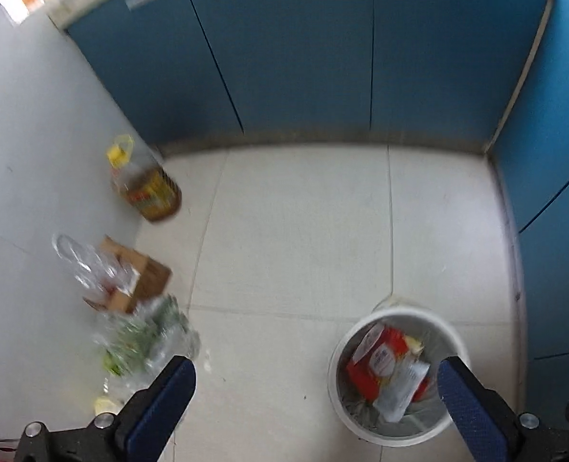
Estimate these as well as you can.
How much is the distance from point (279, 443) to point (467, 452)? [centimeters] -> 51.0
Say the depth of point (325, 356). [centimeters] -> 69.0
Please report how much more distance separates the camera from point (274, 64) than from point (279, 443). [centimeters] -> 9.4
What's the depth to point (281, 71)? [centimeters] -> 72.3
